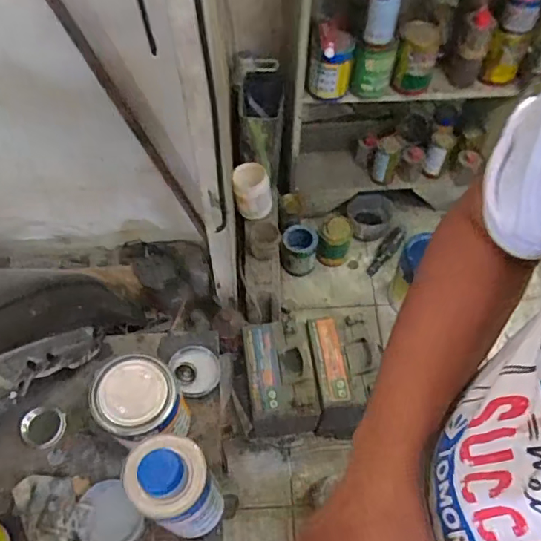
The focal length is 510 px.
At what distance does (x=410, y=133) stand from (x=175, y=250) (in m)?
0.877

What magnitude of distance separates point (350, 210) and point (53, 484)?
1.418 m

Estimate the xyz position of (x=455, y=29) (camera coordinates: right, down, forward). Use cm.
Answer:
(47.3, -60.2, 145.8)

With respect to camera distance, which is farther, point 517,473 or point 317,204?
point 317,204

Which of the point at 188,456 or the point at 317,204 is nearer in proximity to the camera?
the point at 188,456

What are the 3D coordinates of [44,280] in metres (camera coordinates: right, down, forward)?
(-0.376, 0.023, 0.843)

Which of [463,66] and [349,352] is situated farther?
[463,66]

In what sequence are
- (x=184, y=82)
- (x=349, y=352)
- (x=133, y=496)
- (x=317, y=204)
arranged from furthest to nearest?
(x=317, y=204), (x=349, y=352), (x=184, y=82), (x=133, y=496)

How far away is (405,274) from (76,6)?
1058 millimetres

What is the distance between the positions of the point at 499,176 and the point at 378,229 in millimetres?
1468

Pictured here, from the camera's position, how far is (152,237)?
1.596 metres

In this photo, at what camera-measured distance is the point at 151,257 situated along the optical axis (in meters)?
1.488

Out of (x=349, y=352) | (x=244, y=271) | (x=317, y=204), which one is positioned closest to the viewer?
(x=349, y=352)

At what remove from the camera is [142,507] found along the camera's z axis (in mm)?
451

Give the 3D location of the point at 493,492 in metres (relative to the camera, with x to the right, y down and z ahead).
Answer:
(0.132, 0.133, 0.289)

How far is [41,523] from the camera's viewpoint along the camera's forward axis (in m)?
0.609

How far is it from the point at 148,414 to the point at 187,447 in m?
0.108

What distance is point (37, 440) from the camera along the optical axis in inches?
27.01

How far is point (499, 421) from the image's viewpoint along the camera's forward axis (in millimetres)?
315

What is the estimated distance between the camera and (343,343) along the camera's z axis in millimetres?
1342

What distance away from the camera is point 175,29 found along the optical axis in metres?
0.879

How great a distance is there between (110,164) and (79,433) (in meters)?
0.752

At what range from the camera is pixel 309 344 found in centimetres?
133.5
